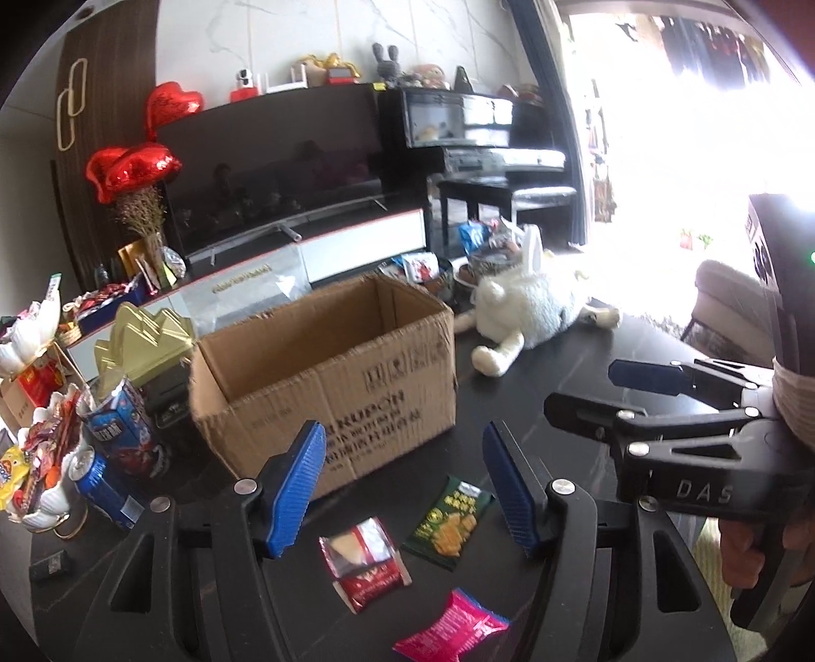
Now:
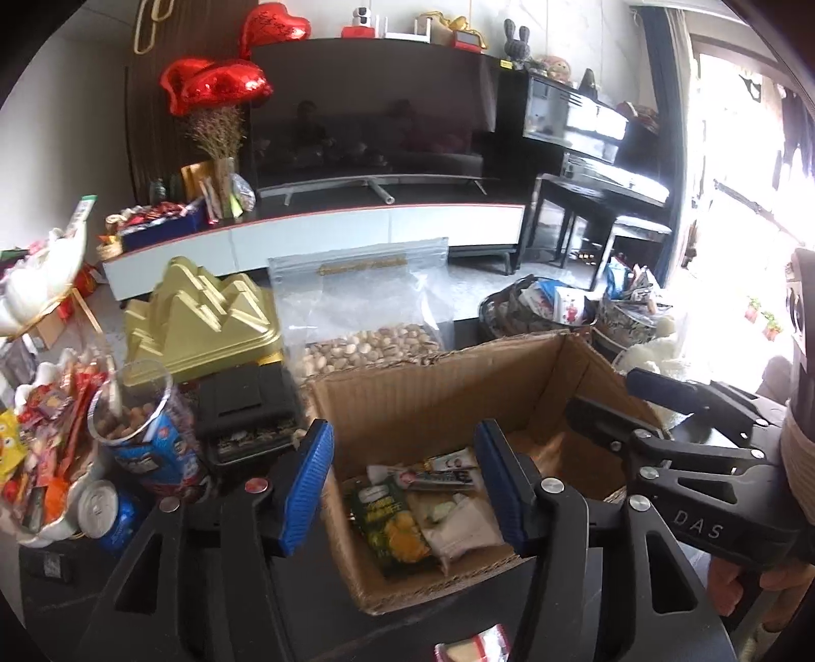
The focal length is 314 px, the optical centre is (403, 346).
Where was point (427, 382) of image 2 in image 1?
[272, 329]
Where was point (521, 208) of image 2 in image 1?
[419, 211]
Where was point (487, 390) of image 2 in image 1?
[324, 331]
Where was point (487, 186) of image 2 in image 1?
[387, 202]
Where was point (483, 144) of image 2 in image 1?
[375, 165]
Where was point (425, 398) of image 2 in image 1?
[276, 343]
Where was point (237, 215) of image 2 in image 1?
[173, 283]
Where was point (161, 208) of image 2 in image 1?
[107, 289]
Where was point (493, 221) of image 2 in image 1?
[395, 231]
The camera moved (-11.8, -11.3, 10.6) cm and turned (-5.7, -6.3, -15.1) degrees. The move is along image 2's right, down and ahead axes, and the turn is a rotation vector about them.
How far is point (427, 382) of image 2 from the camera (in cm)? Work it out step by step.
Match in image 1: (272, 329)
Lens distortion: too large to triangulate
Depth by eye ≈ 23.9 cm
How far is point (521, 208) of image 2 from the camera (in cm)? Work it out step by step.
Match in image 1: (419, 211)
Lens distortion: too large to triangulate
Depth by eye ≈ 133.2 cm
